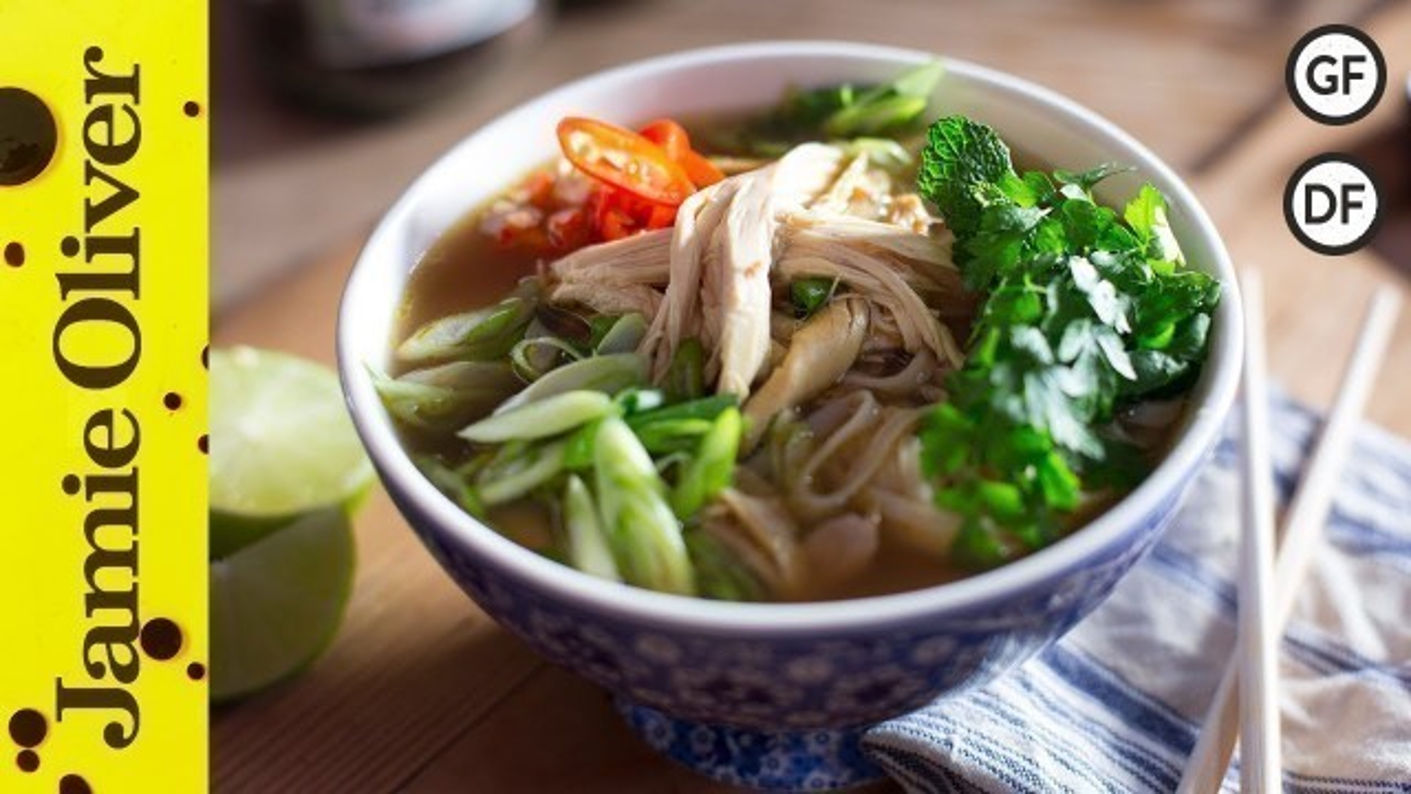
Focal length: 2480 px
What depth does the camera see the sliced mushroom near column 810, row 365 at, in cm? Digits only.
45.8
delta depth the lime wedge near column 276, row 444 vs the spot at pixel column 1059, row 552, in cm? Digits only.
12.2
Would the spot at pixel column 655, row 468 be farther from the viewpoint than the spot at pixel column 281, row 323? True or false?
false
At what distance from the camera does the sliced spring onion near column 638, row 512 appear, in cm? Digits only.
43.6
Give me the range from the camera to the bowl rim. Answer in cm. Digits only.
42.1
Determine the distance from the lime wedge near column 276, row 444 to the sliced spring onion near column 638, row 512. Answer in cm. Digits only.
14.0
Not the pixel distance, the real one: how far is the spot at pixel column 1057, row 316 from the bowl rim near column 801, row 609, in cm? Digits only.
7.1
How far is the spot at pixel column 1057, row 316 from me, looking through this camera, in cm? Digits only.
44.1
